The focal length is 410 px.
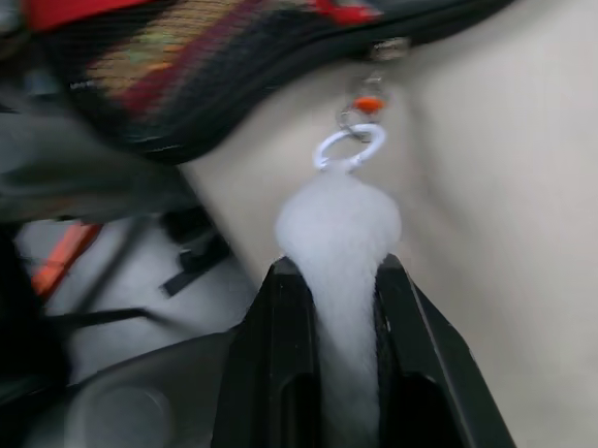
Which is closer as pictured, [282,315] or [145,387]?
[282,315]

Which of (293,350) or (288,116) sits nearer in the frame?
(293,350)

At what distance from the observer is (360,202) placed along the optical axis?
0.08 m

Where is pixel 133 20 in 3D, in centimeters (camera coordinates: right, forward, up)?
(-7.2, 17.4, 8.8)

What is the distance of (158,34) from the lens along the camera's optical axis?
17.2cm

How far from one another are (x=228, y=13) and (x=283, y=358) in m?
0.15

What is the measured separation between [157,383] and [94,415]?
0.05 m

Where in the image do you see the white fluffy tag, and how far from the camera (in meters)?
(334, 225), 0.079 meters

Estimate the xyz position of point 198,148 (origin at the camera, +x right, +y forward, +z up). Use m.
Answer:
(-0.043, 0.174, 0.033)

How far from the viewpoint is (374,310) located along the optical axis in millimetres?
71

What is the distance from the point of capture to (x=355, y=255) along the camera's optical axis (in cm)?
7.6

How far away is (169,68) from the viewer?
0.17 m

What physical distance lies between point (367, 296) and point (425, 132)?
11.9 cm

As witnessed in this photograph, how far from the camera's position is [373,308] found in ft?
0.23

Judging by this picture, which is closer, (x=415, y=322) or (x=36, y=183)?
(x=415, y=322)

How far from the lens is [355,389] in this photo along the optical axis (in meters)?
0.07

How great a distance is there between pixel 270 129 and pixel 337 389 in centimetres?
13.4

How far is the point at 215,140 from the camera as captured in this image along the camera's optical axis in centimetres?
17.6
